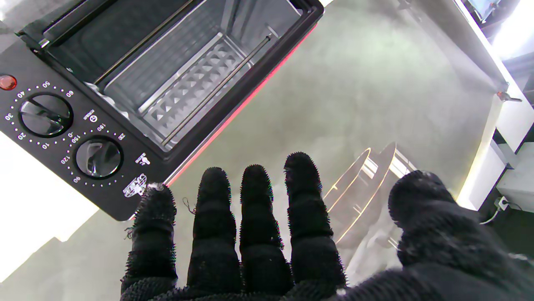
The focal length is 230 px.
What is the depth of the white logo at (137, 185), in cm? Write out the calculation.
Physical span ~ 2.4 cm
Edge pixels: (127, 197), (146, 177)
Span in pixels = sqrt((146 - 127)**2 + (197 - 177)**2) = 28 px
Depth = focal length * physical span / span in pixels = 230 * 2.4 / 28 = 19.7 cm
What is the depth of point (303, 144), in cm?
72.3
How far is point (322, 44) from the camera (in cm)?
80.5
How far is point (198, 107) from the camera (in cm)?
33.2
